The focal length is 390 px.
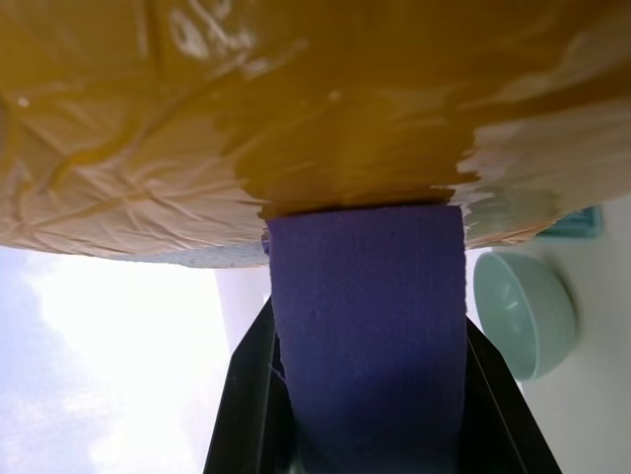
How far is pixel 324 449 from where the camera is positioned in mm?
64

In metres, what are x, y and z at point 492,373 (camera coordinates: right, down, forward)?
(0.031, 0.024, 0.067)

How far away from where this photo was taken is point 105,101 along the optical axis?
0.122ft

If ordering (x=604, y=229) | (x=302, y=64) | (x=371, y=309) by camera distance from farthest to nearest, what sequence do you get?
1. (x=604, y=229)
2. (x=371, y=309)
3. (x=302, y=64)

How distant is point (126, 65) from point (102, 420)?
0.688 meters

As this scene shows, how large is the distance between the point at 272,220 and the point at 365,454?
0.135ft

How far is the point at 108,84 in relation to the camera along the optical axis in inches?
1.39

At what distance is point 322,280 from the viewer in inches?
2.26

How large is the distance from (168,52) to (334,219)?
0.105 feet

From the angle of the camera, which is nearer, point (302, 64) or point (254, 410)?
point (302, 64)

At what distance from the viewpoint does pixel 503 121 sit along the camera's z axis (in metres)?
0.041

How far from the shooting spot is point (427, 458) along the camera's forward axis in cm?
6.3

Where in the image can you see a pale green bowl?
(522, 310)

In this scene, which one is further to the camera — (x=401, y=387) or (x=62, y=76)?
(x=401, y=387)

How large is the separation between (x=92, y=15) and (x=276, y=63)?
0.046 ft

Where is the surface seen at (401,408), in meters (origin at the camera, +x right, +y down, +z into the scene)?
(0.014, 0.027, 0.061)

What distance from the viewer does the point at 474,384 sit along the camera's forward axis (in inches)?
2.61

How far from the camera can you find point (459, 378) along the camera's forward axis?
6.0cm
